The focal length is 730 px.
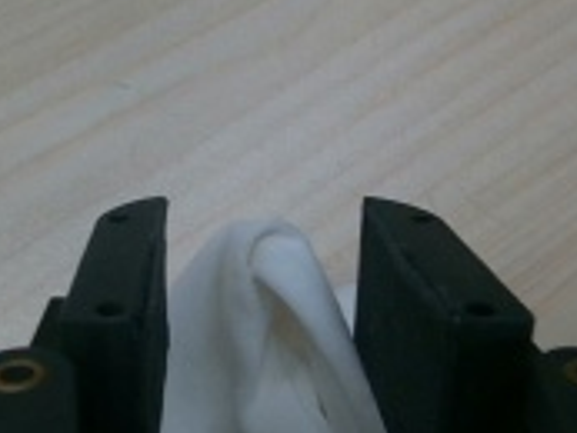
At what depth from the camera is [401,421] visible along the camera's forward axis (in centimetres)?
9.0

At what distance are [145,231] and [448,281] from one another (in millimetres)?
38

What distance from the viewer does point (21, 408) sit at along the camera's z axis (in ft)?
0.209

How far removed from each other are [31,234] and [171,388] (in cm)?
5.0

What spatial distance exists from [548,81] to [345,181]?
6.6cm

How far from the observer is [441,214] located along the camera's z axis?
0.189m

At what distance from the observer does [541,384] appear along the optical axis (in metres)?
0.073

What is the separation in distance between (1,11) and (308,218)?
0.097 m

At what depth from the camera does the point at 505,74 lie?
204mm

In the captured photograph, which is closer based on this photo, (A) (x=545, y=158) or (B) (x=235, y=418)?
(B) (x=235, y=418)

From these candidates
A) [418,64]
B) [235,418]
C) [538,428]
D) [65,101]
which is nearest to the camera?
[538,428]

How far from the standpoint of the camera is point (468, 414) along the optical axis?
0.079m

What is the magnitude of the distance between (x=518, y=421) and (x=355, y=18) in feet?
0.474

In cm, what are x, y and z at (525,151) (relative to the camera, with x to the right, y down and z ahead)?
(6.1, -1.7, 19.8)

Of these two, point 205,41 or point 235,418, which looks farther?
point 205,41

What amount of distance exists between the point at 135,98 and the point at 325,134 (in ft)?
0.164

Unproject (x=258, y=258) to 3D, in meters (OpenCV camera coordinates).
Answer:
(-0.007, 0.009, 0.163)

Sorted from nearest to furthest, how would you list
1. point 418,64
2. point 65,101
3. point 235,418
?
point 235,418 < point 65,101 < point 418,64

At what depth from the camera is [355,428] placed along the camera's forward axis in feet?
0.473

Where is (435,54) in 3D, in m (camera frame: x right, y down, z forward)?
(0.039, -0.044, 0.202)

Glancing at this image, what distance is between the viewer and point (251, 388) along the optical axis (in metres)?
0.153

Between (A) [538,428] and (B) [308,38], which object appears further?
(B) [308,38]

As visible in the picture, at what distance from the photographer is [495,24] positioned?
0.208m
